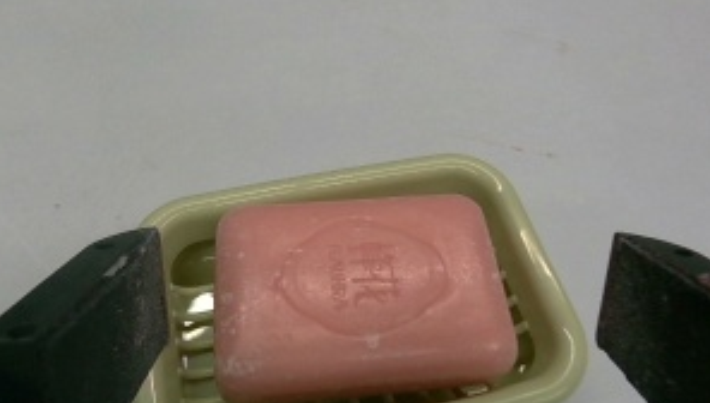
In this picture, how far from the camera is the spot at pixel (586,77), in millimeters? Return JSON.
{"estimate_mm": 254}

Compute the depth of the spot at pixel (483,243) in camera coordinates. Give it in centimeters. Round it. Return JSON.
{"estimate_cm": 14}

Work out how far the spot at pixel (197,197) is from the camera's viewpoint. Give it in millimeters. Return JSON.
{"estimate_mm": 158}

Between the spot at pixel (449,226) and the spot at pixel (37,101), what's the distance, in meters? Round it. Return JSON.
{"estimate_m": 0.18}

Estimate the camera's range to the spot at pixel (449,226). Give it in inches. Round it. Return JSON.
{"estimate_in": 6}

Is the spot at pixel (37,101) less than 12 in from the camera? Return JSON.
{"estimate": true}

